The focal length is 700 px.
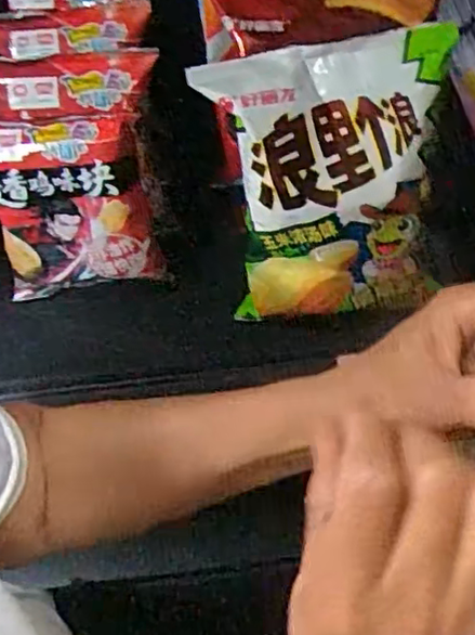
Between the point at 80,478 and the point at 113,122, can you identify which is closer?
the point at 80,478

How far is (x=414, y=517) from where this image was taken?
0.243m

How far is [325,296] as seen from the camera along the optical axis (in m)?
0.518

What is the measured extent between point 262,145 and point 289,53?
0.204 ft

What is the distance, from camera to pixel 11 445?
0.393 meters

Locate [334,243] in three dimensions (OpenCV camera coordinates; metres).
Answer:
(0.068, -0.052, 0.483)

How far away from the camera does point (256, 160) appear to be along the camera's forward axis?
1.481 feet

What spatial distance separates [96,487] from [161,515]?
0.041m

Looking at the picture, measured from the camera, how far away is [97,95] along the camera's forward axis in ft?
1.760

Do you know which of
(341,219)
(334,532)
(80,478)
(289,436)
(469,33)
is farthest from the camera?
(469,33)

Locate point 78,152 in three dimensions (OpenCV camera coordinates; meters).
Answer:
(-0.113, -0.118, 0.498)

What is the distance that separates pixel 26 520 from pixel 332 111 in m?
0.317

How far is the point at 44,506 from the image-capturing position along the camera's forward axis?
0.429 m

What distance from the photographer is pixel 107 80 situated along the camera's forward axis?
53.3cm

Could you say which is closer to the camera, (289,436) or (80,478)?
(289,436)

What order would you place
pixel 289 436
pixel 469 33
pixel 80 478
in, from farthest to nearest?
pixel 469 33 > pixel 80 478 > pixel 289 436

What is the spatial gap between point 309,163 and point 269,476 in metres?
0.204

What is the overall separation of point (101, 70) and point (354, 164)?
0.213 metres

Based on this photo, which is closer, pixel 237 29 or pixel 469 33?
pixel 237 29

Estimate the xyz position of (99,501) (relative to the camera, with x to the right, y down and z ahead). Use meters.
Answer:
(-0.080, 0.107, 0.426)

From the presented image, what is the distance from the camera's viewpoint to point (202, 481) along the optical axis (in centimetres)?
40.6

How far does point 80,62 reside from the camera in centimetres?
52.8

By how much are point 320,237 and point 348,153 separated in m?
0.062
